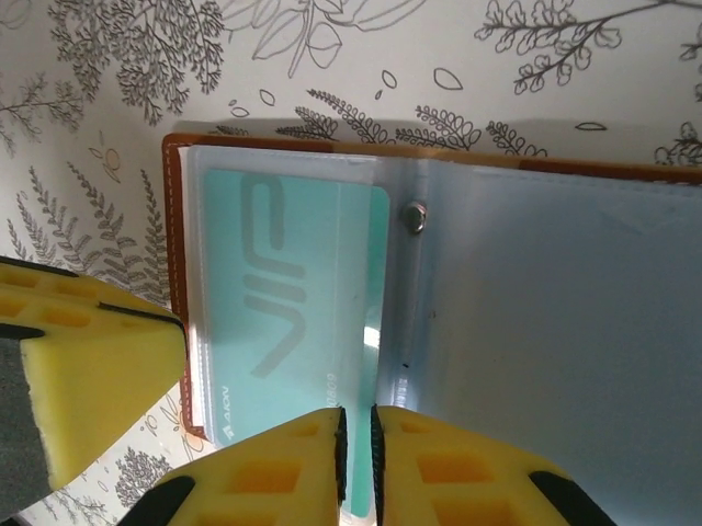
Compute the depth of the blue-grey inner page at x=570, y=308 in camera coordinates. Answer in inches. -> Around 3.2 inches
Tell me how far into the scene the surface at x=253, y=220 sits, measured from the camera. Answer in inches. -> Around 4.3 inches
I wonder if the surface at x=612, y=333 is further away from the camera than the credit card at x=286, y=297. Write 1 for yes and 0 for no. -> 0
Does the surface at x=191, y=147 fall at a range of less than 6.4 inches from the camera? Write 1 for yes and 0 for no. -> 1
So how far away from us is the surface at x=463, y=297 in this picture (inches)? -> Around 3.6 inches
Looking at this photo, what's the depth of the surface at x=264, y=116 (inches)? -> Around 4.4 inches
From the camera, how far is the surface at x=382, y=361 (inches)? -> Around 4.0 inches
